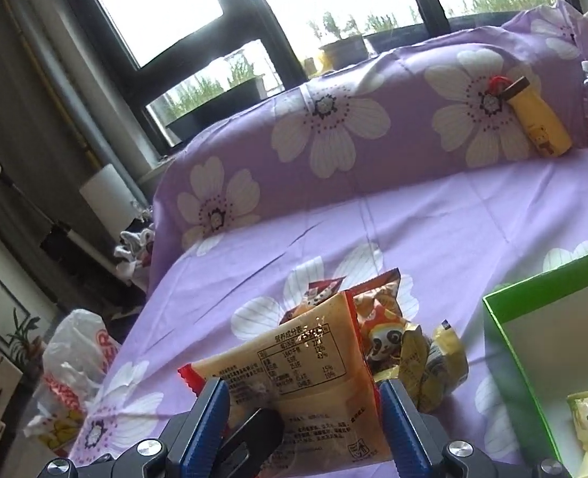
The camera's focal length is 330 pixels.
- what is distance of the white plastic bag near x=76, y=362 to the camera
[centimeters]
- About 63.1 centimeters
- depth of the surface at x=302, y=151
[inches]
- About 23.3 inches
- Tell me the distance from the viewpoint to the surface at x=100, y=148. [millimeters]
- About 1113 millimeters
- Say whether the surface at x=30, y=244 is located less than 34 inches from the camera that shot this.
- No
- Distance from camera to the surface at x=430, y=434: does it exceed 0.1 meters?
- No
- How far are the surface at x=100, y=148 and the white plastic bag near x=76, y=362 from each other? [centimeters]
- About 85.1 centimeters
